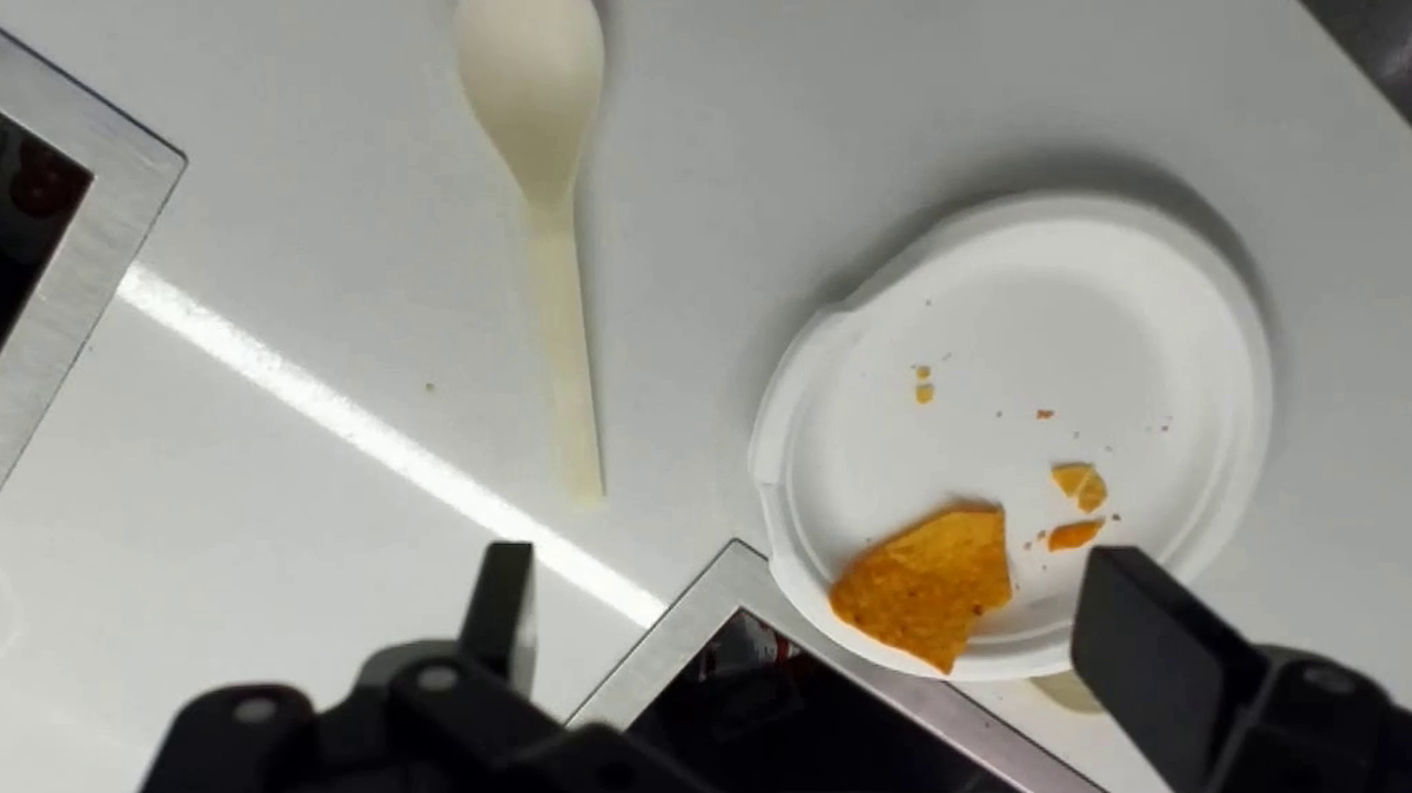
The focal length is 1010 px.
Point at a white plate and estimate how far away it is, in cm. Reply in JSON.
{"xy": [1046, 320], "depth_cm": 28.5}
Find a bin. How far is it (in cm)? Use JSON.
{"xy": [681, 636], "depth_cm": 32.2}
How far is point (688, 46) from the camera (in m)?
0.250
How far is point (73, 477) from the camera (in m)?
0.286
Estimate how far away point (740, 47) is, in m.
0.251
